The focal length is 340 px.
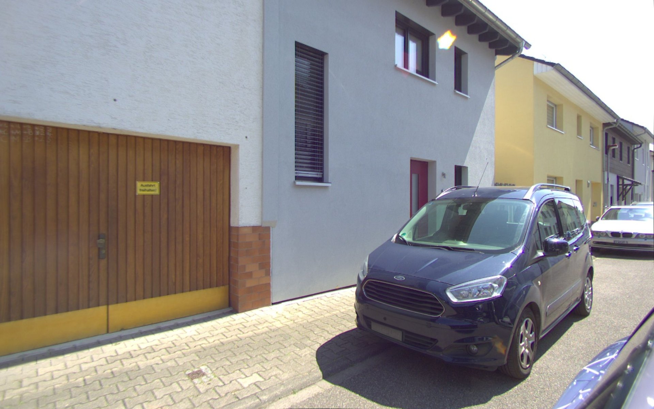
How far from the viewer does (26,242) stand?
3320 mm

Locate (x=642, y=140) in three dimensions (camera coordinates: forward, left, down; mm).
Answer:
(24273, -22984, -4119)

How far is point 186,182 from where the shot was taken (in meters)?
4.35

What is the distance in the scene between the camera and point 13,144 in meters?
3.29

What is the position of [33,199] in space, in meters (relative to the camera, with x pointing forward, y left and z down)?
(3.38, 2.89, -0.01)

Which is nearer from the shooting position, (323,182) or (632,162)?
(323,182)

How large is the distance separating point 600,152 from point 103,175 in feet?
69.9

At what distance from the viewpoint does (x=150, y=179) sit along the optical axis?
4.09 metres

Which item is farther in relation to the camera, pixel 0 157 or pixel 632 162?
pixel 632 162

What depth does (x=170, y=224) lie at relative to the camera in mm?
4209

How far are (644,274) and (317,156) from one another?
24.1 feet

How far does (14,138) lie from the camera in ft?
10.8

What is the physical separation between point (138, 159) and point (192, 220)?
955 millimetres

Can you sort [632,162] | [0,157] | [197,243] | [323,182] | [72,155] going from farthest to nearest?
1. [632,162]
2. [323,182]
3. [197,243]
4. [72,155]
5. [0,157]

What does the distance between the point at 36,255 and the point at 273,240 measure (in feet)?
8.64

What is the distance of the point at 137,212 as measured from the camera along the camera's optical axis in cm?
399

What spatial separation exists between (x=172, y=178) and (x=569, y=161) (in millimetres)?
15329

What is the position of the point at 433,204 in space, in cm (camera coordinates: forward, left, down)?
(458, -150, 5)

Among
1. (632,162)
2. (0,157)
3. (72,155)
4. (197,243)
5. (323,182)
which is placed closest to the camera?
(0,157)

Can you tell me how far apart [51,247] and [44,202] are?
1.45 ft

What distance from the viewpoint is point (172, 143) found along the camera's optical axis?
4.27 m

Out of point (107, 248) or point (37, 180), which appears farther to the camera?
point (107, 248)

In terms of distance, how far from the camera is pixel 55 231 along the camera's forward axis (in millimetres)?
3485
